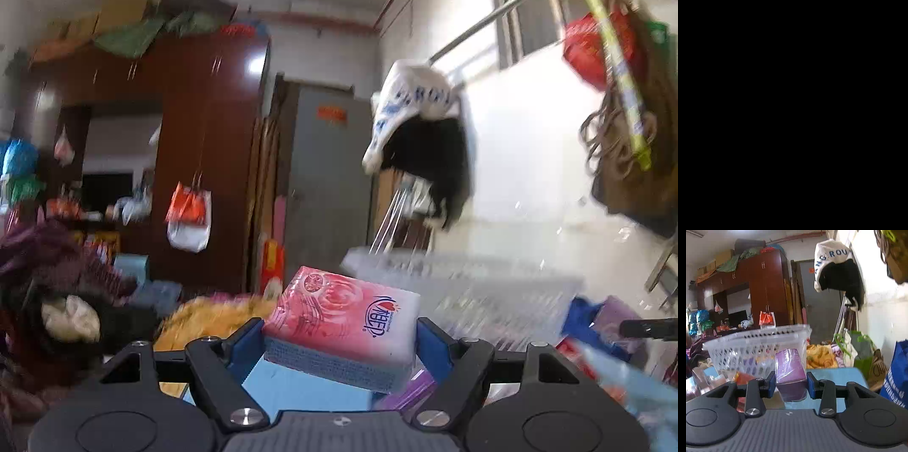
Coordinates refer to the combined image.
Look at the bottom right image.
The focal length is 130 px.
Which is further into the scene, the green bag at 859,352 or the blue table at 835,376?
green bag

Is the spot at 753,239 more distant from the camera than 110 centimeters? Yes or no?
Yes

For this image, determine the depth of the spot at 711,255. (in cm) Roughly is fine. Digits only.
245

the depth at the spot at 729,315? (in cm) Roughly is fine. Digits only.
300

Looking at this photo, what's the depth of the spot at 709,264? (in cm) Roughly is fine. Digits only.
250

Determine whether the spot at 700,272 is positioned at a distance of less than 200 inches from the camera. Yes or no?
Yes

